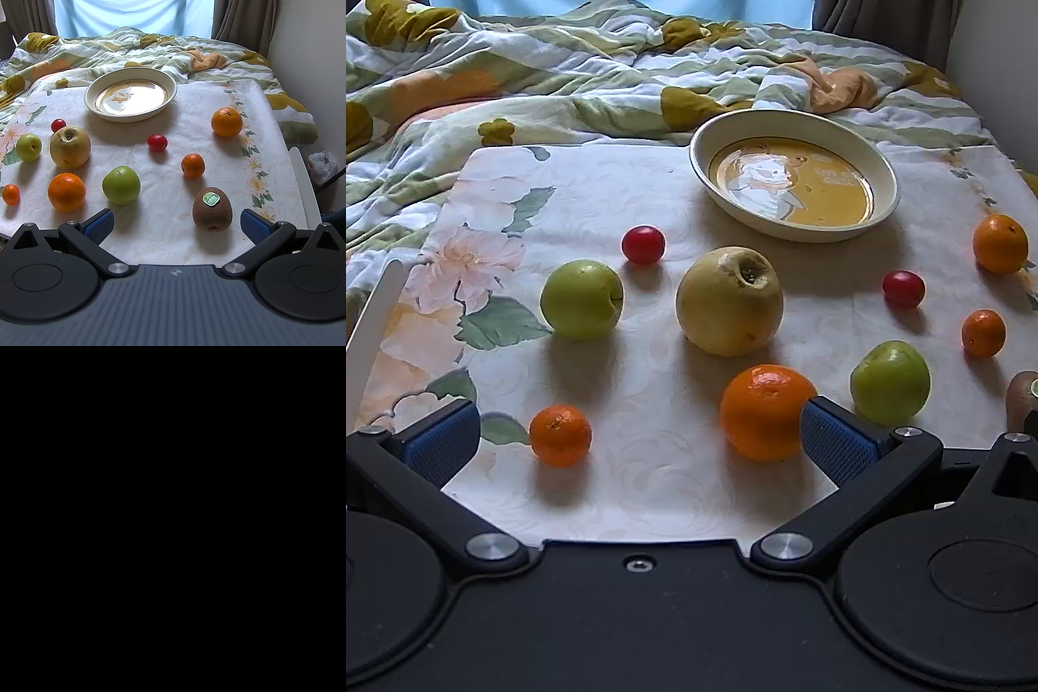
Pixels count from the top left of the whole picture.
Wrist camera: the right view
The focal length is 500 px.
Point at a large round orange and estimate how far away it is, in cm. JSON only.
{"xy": [766, 412], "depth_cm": 24.8}
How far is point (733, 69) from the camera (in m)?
1.01
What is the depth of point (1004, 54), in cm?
91.2
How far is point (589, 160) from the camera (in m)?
0.47
